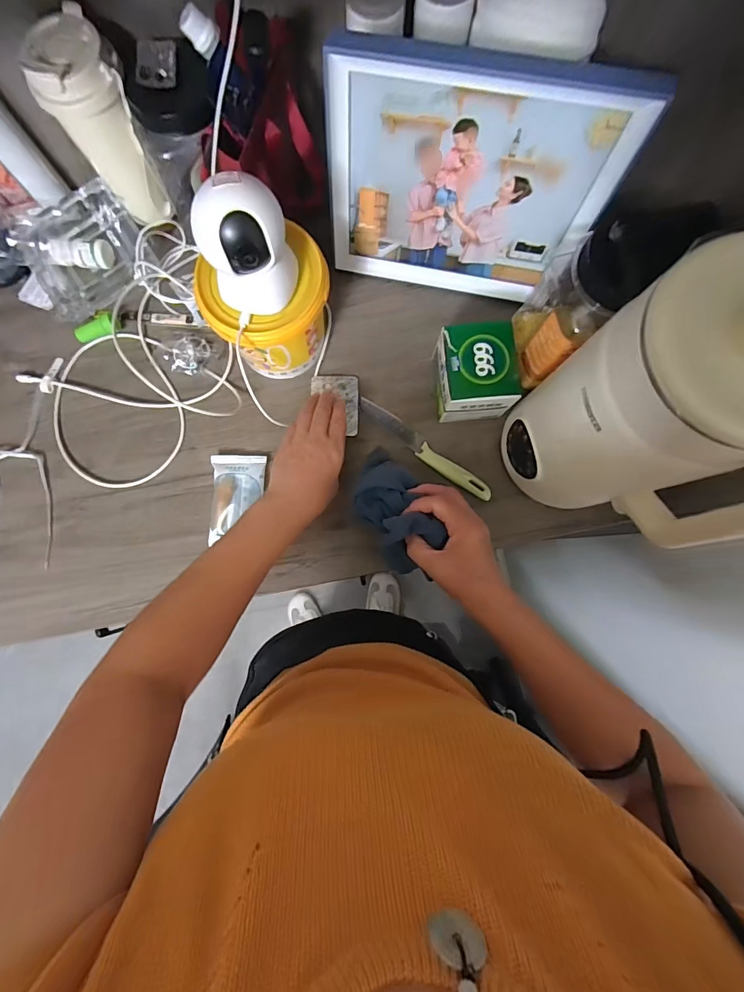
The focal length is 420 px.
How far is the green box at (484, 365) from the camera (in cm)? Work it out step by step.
Edges: (478, 322), (478, 419)
Actual size across the view ~ 11.1 cm
Size in pixels = 419 - 322 = 97 px
Depth = focal length * actual size / size in pixels = 420 * 11.1 / 97 = 48.1 cm
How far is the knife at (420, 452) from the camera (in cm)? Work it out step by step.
Edges: (360, 403), (490, 500)
Actual size across the view ~ 20.3 cm
Size in pixels = sqrt((490 - 360)**2 + (500 - 403)**2) = 162 px
Depth = focal length * actual size / size in pixels = 420 * 20.3 / 162 = 52.6 cm
